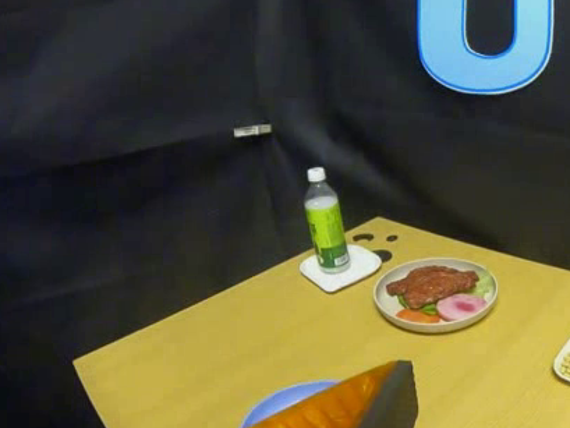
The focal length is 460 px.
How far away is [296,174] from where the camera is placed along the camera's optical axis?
1.253 m

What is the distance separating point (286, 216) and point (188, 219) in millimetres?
290

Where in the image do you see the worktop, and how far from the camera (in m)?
[477, 427], 0.435 m

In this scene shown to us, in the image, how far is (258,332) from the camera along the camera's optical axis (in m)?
0.752

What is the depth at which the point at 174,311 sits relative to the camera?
1.283m

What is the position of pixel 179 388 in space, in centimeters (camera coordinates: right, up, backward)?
(-19.4, -28.3, -64.1)

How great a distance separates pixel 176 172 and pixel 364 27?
630 millimetres

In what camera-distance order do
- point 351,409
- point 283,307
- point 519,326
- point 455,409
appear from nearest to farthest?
point 351,409
point 455,409
point 519,326
point 283,307

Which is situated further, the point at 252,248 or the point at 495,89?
the point at 252,248

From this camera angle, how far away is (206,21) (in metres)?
1.104

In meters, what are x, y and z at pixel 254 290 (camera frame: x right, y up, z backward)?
(-0.069, -0.165, -0.895)

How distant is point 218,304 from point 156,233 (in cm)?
43.3

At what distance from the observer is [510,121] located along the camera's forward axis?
2.284 feet

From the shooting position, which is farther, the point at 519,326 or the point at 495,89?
the point at 495,89

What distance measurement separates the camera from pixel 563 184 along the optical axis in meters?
0.656

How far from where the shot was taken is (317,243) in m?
0.875

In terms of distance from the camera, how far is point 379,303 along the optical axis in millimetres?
730

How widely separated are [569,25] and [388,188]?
58.6cm
